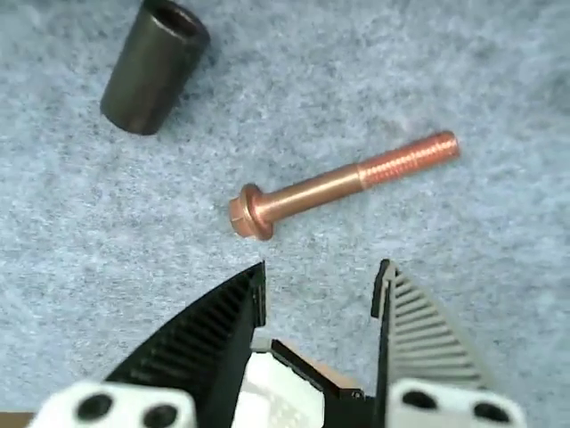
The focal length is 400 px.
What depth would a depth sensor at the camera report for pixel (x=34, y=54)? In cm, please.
about 12.1 cm
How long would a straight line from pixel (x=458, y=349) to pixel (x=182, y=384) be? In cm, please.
about 5.9 cm
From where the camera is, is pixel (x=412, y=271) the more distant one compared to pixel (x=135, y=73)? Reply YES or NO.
YES
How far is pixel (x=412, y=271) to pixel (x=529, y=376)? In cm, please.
about 10.3 cm
